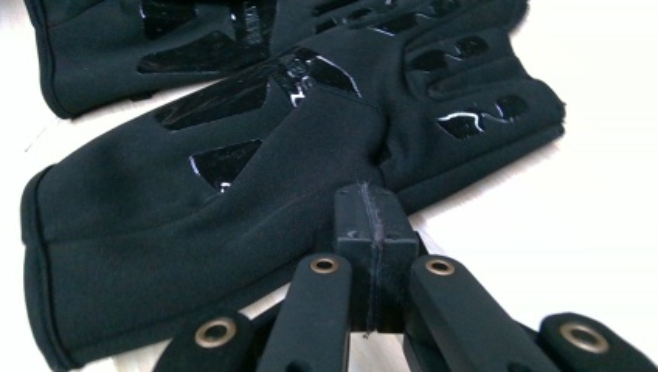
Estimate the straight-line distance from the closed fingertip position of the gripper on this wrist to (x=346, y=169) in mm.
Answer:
14

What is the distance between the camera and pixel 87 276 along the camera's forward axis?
103mm

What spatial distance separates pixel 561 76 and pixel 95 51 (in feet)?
0.77

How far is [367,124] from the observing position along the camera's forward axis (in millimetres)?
126

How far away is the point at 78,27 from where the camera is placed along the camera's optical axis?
19.1cm

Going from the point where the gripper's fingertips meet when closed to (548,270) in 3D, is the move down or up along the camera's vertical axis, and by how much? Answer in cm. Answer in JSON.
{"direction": "down", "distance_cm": 2.2}

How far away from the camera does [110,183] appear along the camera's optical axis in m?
0.12

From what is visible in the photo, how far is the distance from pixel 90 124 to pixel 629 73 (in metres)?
0.25

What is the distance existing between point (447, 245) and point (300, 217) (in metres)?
0.05

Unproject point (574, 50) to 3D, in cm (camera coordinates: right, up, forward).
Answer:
(11.1, 6.1, 15.0)

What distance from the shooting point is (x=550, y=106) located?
0.12 m

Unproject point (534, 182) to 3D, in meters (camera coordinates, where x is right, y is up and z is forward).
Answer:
(0.077, 0.001, 0.126)

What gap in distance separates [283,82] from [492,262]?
0.344 ft

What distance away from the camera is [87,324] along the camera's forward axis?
9.8 centimetres

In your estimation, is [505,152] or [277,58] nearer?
[505,152]

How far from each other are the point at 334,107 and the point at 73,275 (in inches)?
4.05

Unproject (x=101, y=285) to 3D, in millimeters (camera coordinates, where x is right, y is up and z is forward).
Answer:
(-69, -30, 101)

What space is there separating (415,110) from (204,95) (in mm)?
89

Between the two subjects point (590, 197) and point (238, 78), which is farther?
point (238, 78)

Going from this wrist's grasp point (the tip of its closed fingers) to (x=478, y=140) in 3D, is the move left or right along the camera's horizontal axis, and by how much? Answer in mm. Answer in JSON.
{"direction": "right", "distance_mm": 42}

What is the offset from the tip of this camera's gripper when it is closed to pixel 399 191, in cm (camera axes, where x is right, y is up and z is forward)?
(1.5, 0.5, 0.1)

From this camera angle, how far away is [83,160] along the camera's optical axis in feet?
0.41

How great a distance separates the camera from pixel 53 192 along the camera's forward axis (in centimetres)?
11.7

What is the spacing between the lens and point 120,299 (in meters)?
0.10

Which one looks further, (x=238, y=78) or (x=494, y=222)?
(x=238, y=78)
